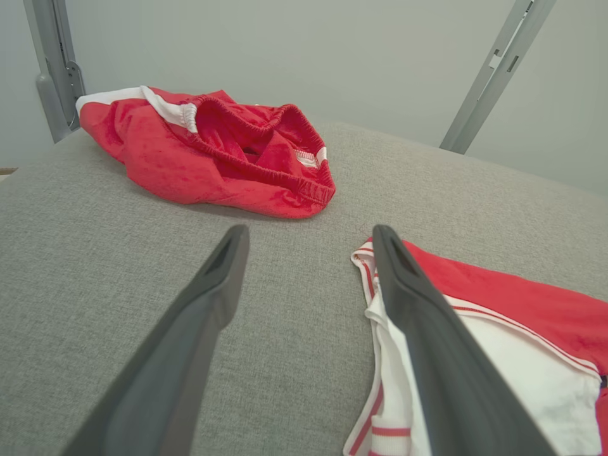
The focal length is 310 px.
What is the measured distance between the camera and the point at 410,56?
0.678 m

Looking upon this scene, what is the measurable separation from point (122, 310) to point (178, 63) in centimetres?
73.2

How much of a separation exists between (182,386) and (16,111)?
2.663ft

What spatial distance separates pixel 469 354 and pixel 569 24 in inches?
34.38

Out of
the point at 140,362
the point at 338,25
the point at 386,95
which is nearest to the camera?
the point at 140,362

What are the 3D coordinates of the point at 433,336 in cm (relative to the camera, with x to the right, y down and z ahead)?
(2.8, 2.4, 6.8)

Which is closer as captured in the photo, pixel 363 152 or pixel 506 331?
pixel 506 331

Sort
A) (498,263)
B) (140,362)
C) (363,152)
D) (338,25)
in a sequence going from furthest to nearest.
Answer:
(338,25) > (363,152) > (498,263) > (140,362)

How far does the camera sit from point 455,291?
0.809 ft

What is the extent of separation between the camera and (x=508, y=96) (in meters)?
0.710

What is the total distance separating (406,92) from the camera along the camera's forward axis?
28.68 inches

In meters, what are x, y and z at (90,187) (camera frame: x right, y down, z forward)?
(-0.188, -0.036, 0.266)

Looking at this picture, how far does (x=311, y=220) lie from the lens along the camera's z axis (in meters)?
0.283

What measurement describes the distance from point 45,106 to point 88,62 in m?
0.177

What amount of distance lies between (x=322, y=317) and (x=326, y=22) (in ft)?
2.196

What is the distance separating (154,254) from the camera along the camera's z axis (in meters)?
0.228

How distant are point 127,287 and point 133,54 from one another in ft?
2.505

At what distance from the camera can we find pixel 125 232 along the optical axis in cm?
23.6

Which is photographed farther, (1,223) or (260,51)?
(260,51)

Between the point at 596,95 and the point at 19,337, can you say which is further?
the point at 596,95

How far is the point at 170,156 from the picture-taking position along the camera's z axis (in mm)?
256

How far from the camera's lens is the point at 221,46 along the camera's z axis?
70.2 cm

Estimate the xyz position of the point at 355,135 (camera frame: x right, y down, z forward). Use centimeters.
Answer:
(7.7, -13.8, 45.6)
